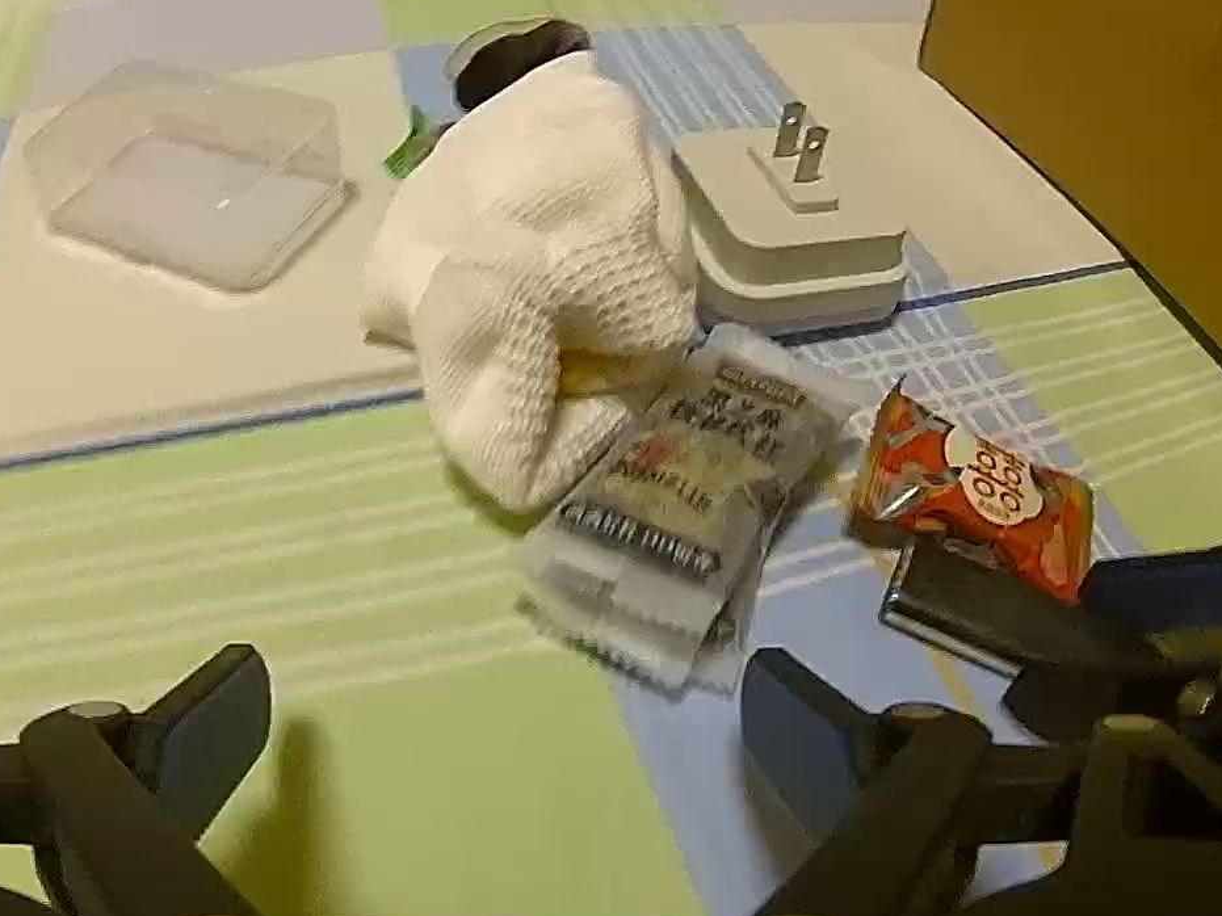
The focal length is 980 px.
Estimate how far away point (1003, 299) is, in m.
0.278
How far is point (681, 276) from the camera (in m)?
0.220
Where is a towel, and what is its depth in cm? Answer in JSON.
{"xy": [530, 263], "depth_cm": 19.9}
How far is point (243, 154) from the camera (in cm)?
30.4
